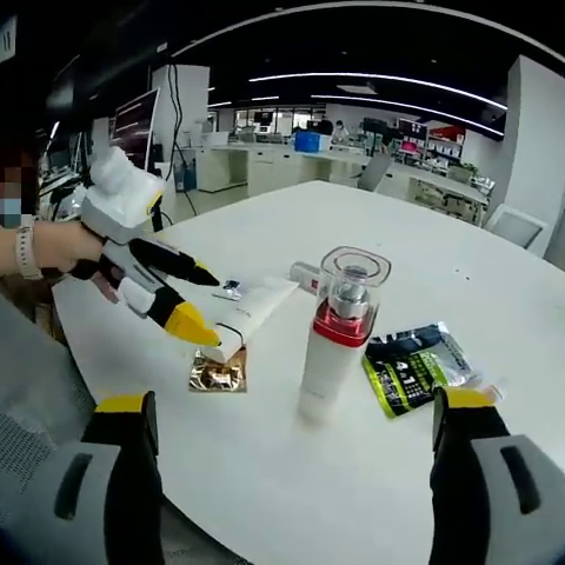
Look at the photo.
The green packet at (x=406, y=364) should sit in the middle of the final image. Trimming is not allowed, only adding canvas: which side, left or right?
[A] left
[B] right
B
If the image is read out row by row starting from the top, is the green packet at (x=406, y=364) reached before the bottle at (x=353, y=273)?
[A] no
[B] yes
A
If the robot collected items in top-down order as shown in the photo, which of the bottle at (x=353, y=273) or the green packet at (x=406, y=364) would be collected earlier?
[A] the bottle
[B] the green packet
A
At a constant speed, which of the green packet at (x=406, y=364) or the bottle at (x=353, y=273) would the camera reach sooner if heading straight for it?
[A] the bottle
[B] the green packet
A
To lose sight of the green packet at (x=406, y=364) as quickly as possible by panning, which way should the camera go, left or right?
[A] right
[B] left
B
